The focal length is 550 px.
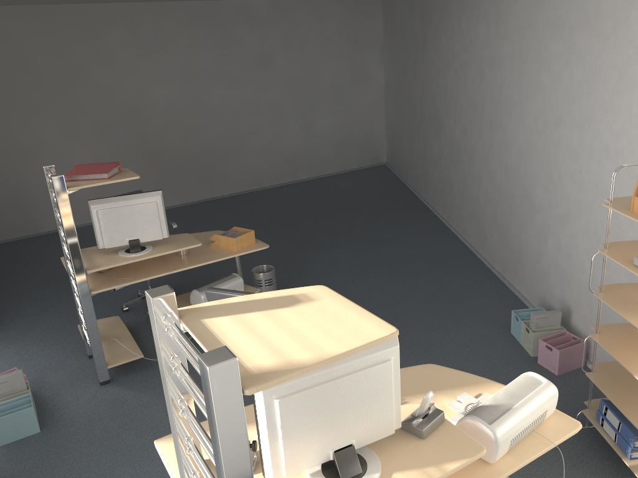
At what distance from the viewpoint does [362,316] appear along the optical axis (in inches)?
63.6

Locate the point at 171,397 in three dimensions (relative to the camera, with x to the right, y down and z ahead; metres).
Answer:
(-0.46, 0.50, 1.74)

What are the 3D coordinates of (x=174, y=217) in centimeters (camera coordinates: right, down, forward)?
(-214, -32, 816)

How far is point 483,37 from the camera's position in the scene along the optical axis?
5.23 metres

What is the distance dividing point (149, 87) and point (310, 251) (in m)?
3.76

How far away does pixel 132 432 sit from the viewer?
3506mm

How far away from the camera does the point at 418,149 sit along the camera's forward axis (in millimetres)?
8116

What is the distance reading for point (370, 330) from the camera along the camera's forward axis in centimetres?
153

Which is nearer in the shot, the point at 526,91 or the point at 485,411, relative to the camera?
the point at 485,411

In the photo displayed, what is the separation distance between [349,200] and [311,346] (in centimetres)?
695

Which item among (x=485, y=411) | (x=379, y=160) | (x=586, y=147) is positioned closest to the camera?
(x=485, y=411)

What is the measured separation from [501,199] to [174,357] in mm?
4142

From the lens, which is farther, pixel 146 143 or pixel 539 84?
pixel 146 143

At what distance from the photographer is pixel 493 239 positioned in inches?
215

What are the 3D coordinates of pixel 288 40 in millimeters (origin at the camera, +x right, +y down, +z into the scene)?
(-494, -3244, 9031)

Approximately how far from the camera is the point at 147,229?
4.10 m

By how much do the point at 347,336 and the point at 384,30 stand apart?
30.1 feet

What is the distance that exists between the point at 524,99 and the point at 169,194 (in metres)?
5.78

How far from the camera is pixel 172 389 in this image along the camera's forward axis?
1732 mm

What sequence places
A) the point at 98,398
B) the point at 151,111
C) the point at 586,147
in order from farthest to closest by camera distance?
the point at 151,111
the point at 98,398
the point at 586,147

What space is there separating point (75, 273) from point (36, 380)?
41.5 inches

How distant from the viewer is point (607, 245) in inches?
113

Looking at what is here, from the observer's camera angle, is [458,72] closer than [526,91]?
No
